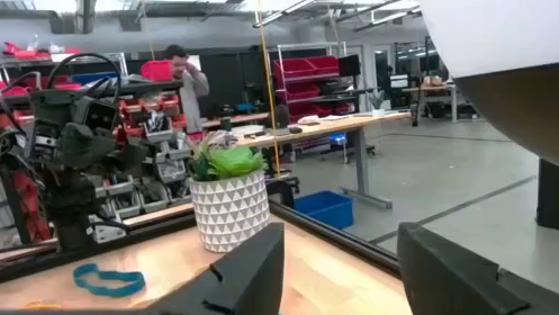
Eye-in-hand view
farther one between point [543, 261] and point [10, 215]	Point [10, 215].
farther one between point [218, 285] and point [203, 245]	Point [203, 245].
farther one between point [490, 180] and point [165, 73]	Point [490, 180].
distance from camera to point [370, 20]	5.49 m.
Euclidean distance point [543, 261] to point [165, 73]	2.42 m.
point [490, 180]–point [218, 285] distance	3.68 m.
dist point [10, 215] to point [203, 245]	2.25 m.
